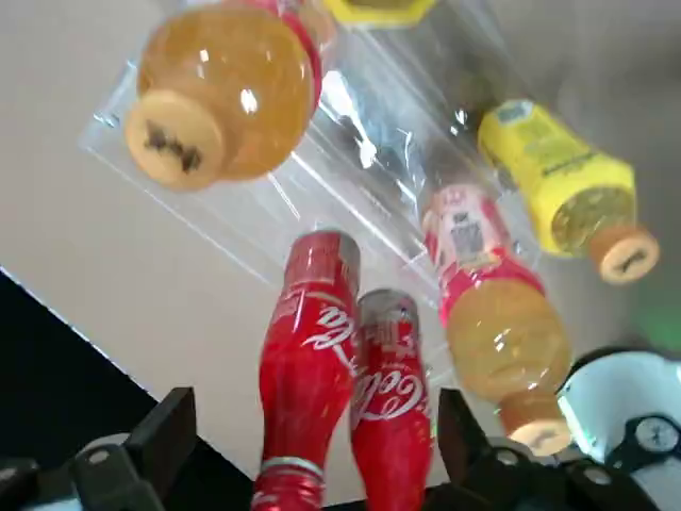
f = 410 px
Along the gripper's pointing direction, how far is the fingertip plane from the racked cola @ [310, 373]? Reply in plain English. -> 4.2cm more.
